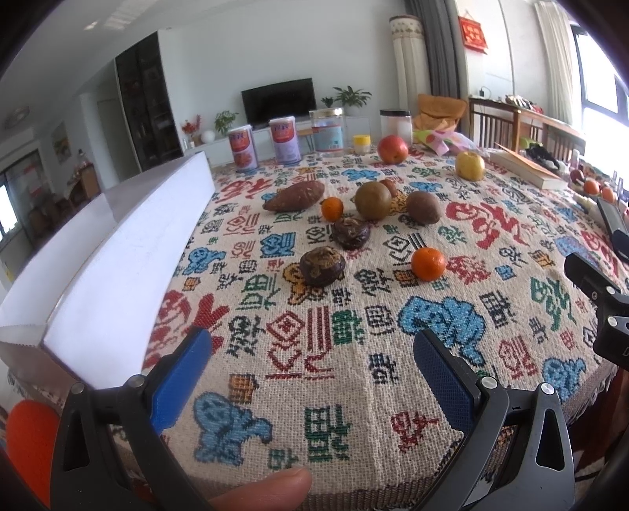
Could you check if the dark brown wrinkled fruit at (322, 265) is to the left or right of the yellow apple at (470, 166) in this image?
left
Express, in the camera's frame, the shift needed to bring the yellow apple at (470, 166) to the location of the green-brown round fruit at (372, 199): left/right, up/down, forward/back. (in cm) Round it. Use signs: + is right and up and forward.
(-23, -11, -8)
The red apple at (392, 147) stays where it is. Does the white box at (114, 256) need to move up or down in the image to get there?
up
Centring the white box at (114, 256) horizontally in the frame: does it need to travel right or left?
right
Take the yellow apple at (470, 166) as the reference point: in the frame, is the dark brown wrinkled fruit at (322, 265) up or down from it?
down
is the white box at (114, 256) left or right of the red apple at (392, 147) in this picture?
left
Seen from the camera, does the yellow apple at (470, 166) have to move closer or farther to get over to the white box at (114, 256)?
closer
To be at the red apple at (392, 147), must the green-brown round fruit at (372, 199) go farther from the camera or closer to it?
farther
